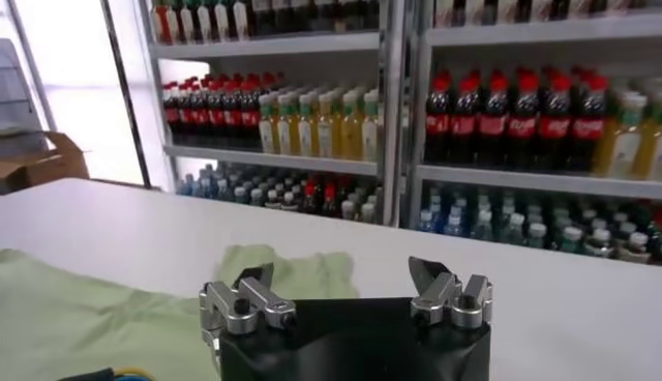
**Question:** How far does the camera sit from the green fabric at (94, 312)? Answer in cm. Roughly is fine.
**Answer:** The camera is 36cm from the green fabric at (94, 312).

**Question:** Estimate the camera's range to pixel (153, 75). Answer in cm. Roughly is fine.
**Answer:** It's roughly 204cm from the lens.

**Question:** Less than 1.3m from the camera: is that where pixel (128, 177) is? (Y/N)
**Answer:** N

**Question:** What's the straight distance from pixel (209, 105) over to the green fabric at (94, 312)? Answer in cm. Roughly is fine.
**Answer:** 97cm

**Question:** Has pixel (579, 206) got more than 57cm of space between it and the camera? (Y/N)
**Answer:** Y

